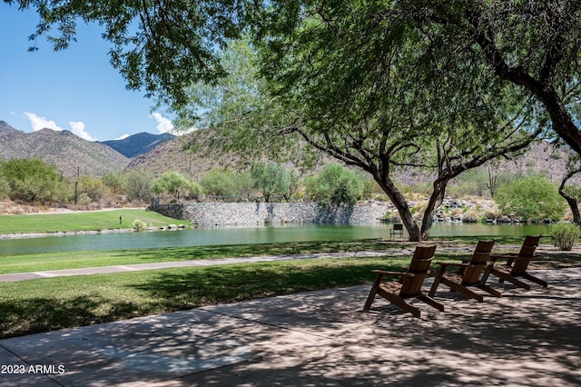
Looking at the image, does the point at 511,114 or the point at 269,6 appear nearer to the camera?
the point at 269,6

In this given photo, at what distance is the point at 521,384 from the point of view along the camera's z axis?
4.15 m

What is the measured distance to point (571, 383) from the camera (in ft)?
13.7

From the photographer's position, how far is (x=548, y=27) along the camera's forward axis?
8961mm

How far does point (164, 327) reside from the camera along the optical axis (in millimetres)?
6430

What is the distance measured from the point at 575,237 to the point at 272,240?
68.7 feet

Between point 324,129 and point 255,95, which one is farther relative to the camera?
point 255,95

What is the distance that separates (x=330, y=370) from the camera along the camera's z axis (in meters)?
4.59

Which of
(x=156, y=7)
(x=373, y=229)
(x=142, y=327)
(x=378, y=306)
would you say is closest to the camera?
(x=142, y=327)

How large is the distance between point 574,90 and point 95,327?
54.8 feet

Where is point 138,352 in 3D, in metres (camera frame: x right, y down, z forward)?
(-1.63, 1.70, 5.23)

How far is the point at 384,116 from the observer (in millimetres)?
12703

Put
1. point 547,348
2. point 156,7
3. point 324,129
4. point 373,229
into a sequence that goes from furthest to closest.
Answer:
point 373,229
point 324,129
point 156,7
point 547,348

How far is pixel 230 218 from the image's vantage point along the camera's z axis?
246 feet

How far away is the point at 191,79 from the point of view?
35.8 ft

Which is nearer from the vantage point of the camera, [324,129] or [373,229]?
[324,129]

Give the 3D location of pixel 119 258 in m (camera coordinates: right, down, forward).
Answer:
(-5.74, 2.18, 16.38)

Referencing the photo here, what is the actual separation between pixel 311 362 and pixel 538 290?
6.18 metres

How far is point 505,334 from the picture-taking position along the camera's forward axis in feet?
19.3

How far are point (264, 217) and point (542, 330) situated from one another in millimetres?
70991

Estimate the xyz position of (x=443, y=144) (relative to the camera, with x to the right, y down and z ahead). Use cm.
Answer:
(653, -207, 2086)

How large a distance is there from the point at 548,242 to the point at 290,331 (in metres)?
19.3

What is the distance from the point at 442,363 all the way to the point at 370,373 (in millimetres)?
797
